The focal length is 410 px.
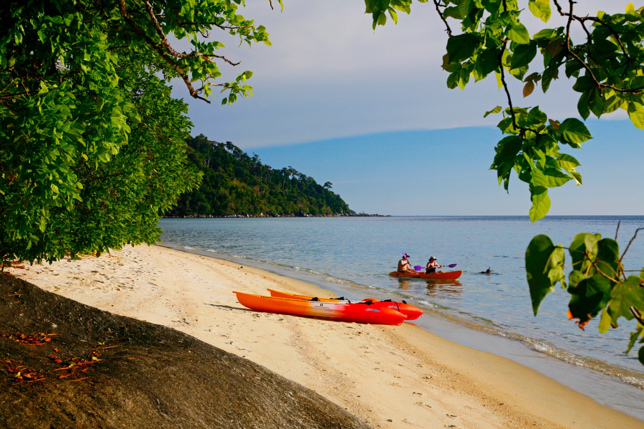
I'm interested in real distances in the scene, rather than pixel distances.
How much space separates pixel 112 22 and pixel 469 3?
5310 mm

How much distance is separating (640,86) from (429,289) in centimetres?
2168

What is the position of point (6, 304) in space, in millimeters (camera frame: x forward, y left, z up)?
(4074, 3162, -902)

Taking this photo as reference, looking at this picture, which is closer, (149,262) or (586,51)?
(586,51)

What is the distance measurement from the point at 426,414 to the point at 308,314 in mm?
6278

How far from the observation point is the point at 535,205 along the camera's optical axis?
1489mm

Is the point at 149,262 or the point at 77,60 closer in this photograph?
the point at 77,60

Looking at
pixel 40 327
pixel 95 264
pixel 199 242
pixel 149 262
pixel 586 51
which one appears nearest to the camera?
pixel 586 51

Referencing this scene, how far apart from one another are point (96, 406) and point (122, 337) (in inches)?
58.5

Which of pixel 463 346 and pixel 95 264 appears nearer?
pixel 463 346

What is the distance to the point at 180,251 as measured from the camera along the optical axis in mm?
33969

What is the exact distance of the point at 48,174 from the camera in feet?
12.5

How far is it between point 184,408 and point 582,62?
136 inches

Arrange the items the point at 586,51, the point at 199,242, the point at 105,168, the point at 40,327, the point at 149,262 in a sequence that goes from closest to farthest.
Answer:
1. the point at 586,51
2. the point at 40,327
3. the point at 105,168
4. the point at 149,262
5. the point at 199,242

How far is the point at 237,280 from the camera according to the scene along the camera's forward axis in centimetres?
1916

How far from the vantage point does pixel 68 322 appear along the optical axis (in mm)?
4207

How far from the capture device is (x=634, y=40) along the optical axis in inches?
59.0

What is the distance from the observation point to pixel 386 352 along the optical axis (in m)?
9.74

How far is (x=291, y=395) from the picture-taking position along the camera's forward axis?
4168 millimetres

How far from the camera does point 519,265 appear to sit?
34.8 metres

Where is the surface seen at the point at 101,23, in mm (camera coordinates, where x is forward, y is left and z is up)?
(4797, 2606, 2254)

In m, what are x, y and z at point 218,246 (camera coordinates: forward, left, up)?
(44.69, 11.35, -3.56)

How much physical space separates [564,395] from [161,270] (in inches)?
602
